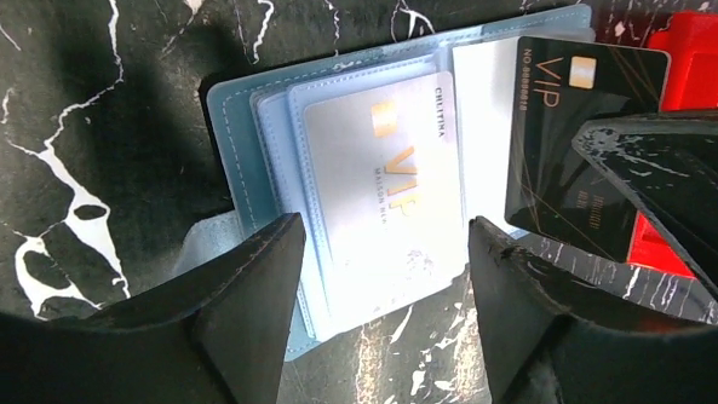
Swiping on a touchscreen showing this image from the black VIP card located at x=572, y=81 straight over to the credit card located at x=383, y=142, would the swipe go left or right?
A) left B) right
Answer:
A)
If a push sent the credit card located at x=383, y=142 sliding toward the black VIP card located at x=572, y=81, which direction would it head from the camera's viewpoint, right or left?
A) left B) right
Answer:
B)
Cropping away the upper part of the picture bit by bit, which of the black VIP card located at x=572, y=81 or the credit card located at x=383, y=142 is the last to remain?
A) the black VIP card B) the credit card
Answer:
B)
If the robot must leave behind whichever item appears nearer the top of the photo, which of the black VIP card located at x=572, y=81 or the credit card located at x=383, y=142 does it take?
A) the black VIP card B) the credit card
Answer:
B)
